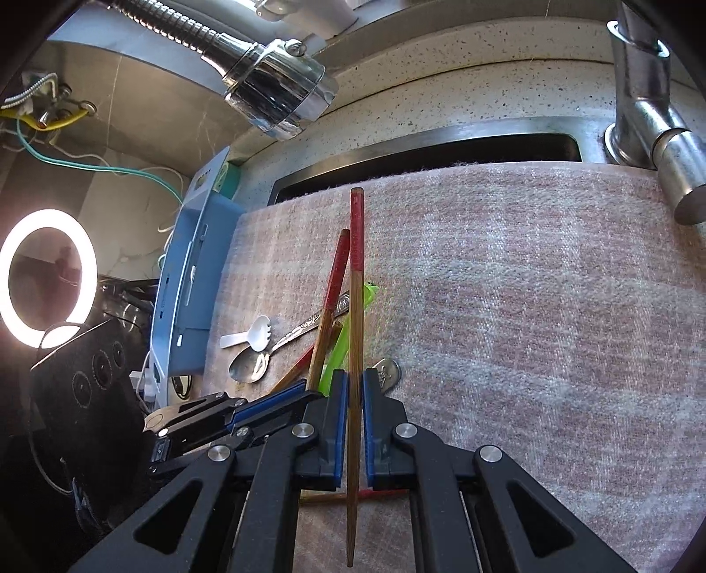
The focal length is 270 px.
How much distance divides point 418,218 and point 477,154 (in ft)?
0.289

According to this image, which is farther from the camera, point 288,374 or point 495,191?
point 288,374

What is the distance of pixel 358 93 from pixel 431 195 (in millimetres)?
222

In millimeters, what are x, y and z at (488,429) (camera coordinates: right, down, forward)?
(62, 57, 107)

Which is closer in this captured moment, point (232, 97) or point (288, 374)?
point (232, 97)

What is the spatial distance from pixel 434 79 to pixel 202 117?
36.8 centimetres

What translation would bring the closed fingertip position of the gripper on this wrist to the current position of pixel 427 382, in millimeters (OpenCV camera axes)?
(36, 2, 2)

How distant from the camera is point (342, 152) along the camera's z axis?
26.7 centimetres

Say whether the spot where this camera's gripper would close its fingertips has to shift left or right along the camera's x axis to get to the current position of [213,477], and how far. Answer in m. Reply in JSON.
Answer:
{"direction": "left", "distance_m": 0.038}

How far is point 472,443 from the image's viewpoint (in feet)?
0.360

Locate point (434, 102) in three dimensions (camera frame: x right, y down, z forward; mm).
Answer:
(76, -195, 199)

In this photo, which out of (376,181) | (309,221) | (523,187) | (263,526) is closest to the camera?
(263,526)

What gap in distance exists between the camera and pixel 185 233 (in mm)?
408

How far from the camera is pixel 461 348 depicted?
124 millimetres

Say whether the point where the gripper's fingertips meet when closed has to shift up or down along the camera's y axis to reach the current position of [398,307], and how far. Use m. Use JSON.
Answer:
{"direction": "up", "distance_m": 0.036}

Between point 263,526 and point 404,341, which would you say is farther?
point 404,341

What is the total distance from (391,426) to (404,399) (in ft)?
0.194

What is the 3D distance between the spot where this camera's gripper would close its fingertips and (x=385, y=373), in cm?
2.5

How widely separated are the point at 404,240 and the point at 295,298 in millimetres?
100

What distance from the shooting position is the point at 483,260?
0.123m

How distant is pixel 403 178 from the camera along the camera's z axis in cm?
16.3

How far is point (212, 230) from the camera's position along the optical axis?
0.992ft

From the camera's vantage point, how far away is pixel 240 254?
0.959 feet

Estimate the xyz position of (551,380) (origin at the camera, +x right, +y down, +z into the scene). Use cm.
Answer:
(8.5, 3.2, 9.2)

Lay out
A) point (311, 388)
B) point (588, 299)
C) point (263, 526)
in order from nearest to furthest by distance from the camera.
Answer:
point (263, 526) → point (588, 299) → point (311, 388)

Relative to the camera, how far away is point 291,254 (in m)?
0.227

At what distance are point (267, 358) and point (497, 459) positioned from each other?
199 mm
